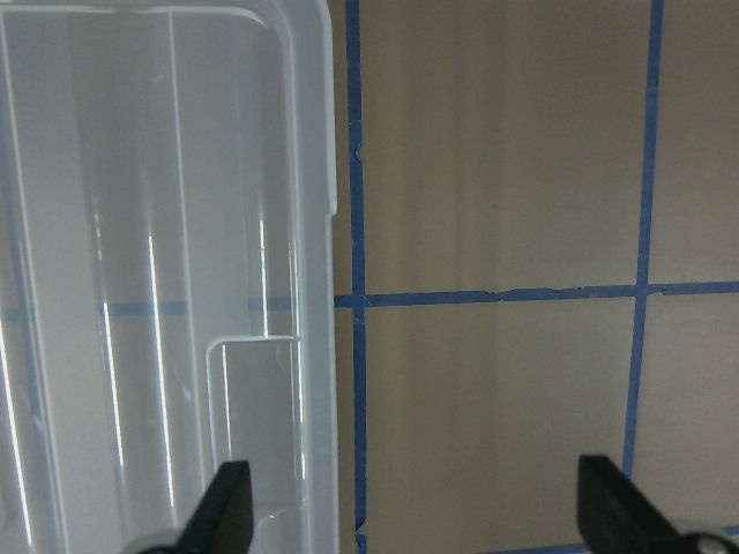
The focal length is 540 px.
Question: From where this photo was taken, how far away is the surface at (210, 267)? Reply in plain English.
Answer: 15.7 in from the camera.

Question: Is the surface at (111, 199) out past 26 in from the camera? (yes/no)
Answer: no

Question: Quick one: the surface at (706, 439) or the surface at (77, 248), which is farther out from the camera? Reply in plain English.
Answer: The surface at (706, 439), it's more distant.

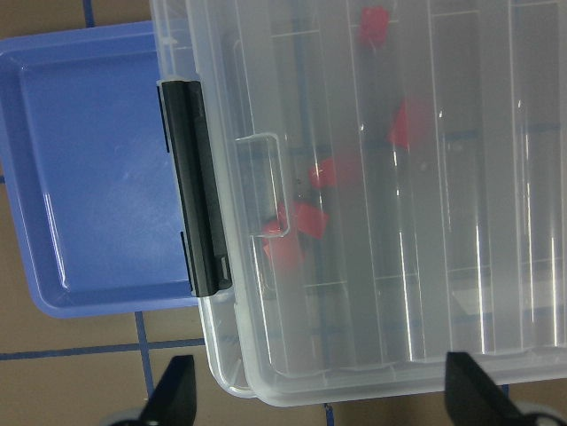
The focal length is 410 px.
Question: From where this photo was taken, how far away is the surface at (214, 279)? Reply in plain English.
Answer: 13.2 in from the camera.

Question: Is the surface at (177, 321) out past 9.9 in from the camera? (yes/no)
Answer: yes

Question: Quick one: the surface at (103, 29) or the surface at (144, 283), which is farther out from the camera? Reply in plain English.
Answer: The surface at (144, 283), it's more distant.

